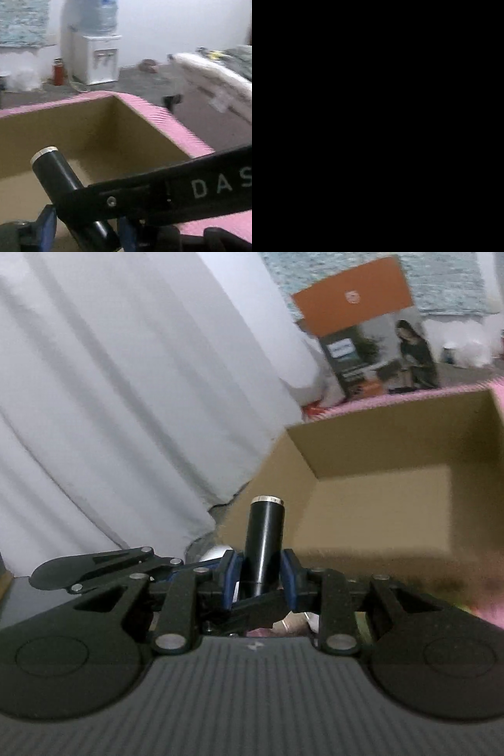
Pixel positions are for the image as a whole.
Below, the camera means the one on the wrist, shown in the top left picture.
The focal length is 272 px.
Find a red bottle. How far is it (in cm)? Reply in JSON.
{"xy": [58, 71], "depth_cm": 177.9}
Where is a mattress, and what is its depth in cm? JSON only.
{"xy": [240, 81], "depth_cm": 63.3}
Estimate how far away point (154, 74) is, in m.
2.045
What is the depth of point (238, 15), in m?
2.244
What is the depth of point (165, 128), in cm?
55.9
